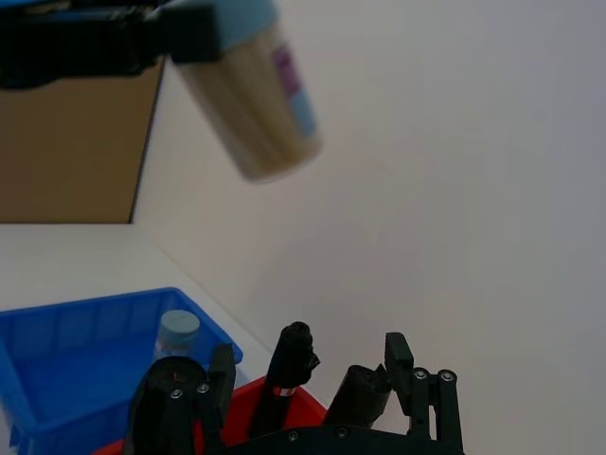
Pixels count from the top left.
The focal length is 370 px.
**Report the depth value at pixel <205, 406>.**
129 mm

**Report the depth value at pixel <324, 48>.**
548 mm

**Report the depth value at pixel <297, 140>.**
169 mm

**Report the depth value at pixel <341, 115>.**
530 mm

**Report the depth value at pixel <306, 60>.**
569 mm

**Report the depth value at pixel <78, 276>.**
650 mm

